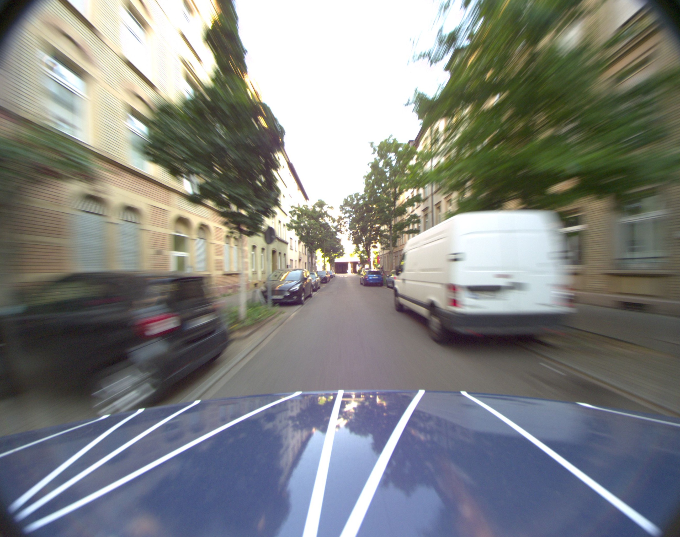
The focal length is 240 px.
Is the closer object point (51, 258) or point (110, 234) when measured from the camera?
point (51, 258)

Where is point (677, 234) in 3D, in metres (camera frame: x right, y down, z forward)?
(8.34, -0.92, 5.93)

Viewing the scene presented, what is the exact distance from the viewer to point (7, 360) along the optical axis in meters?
2.37

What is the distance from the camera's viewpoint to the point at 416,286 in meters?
5.77

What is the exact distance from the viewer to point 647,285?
6541mm

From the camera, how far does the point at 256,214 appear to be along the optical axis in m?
6.49

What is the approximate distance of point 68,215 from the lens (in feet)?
18.9

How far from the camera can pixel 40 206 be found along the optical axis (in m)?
5.26

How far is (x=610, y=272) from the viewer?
7.42 meters

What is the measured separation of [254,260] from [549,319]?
17.7 m

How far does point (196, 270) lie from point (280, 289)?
4503 mm

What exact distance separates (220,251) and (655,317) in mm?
16361

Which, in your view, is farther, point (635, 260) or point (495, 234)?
point (635, 260)

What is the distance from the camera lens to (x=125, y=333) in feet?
8.23

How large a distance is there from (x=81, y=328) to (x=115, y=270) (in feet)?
19.2

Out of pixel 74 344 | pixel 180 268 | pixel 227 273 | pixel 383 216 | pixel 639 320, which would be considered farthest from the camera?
pixel 383 216

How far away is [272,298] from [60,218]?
604 cm

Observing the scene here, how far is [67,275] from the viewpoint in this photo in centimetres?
575

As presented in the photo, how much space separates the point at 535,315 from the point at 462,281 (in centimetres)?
127

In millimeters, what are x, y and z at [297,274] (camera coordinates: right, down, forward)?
(-2146, 161, 11686)

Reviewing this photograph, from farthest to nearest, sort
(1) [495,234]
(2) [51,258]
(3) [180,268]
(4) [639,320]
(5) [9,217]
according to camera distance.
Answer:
1. (3) [180,268]
2. (4) [639,320]
3. (2) [51,258]
4. (5) [9,217]
5. (1) [495,234]

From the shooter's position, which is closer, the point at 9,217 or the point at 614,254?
the point at 9,217

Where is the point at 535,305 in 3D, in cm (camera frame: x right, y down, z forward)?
(311, 55, 383)
